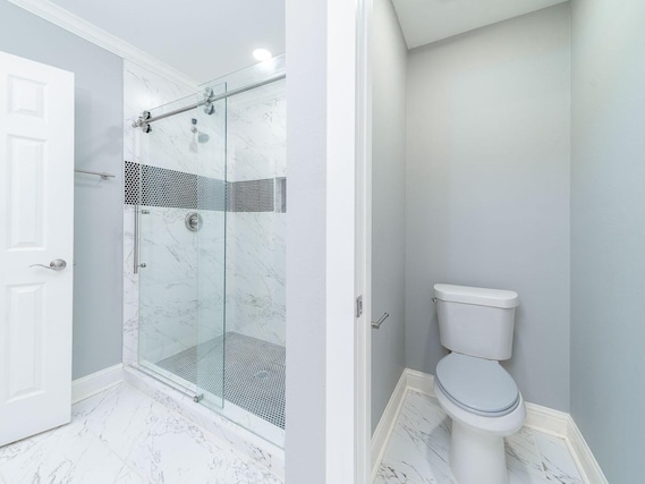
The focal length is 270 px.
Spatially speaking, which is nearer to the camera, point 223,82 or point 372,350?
point 372,350

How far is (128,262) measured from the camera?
78.6 inches

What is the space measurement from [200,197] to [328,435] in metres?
1.68

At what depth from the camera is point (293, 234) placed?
2.85 feet

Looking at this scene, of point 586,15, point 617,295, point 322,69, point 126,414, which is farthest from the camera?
point 126,414

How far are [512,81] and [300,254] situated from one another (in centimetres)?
171

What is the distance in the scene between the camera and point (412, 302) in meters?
1.89

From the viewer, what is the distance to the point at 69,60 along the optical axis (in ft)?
5.51

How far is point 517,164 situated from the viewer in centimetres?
161

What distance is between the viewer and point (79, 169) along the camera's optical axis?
1.73 metres

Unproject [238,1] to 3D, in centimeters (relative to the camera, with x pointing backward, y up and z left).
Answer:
(-154, 137, 48)

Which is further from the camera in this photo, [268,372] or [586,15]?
[268,372]

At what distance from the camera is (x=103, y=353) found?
186cm

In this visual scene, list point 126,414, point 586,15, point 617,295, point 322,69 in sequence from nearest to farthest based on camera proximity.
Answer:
point 322,69, point 617,295, point 586,15, point 126,414

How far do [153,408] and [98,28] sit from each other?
7.98 ft

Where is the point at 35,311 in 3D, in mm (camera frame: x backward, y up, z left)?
(-1430, -369, 1532)

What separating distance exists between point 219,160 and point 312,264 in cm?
137

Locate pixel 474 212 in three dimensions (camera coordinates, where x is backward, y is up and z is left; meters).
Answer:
(-1.72, 0.18, -0.95)

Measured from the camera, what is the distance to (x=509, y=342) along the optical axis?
4.98 ft

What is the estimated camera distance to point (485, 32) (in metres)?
1.67

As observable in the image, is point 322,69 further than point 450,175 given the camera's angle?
No

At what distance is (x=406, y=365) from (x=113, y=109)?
2.72 meters

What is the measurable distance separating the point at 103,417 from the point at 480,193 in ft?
8.57
